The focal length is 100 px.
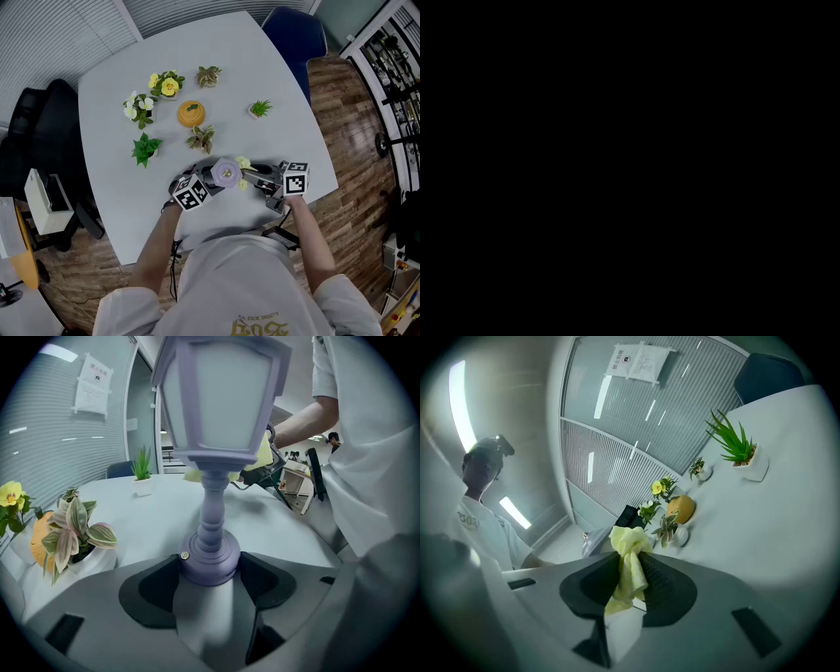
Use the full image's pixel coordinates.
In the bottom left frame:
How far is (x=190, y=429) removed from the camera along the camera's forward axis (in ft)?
0.104

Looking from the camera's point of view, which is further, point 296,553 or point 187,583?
point 296,553

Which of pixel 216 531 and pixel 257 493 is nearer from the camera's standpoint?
pixel 216 531

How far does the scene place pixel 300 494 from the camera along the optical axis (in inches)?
95.72

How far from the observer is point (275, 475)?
1.989 metres

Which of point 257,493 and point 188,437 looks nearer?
point 188,437

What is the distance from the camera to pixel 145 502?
21.7cm

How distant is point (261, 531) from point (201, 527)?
0.413ft

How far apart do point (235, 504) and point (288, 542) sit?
0.134 meters

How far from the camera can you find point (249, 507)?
22.3 centimetres

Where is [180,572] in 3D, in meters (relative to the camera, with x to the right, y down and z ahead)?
(-0.036, 0.084, 0.106)

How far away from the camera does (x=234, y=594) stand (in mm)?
74

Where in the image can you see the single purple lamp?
[219, 421]

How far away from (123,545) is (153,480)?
0.325 m

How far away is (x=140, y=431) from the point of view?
1290 millimetres

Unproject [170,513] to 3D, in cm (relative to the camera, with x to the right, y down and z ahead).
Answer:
(-7.8, 1.6, 18.7)

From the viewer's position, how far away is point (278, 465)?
148mm

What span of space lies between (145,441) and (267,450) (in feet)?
6.914
